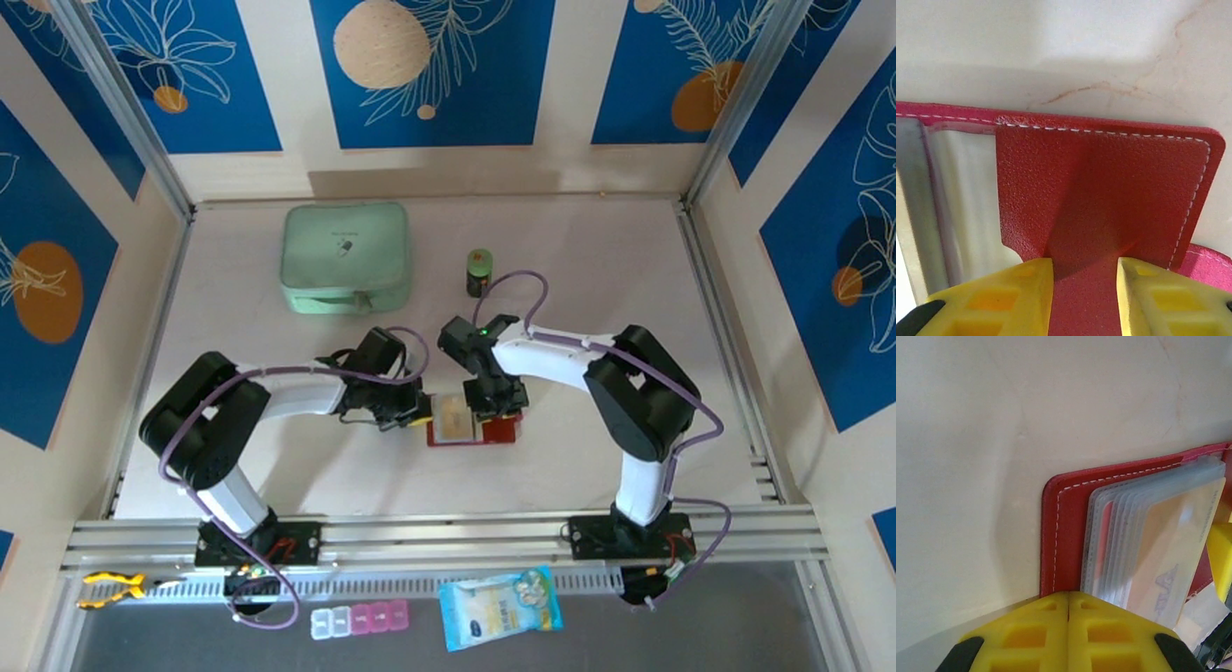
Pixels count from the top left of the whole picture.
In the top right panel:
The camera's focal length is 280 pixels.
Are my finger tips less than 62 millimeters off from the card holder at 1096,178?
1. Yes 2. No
1.
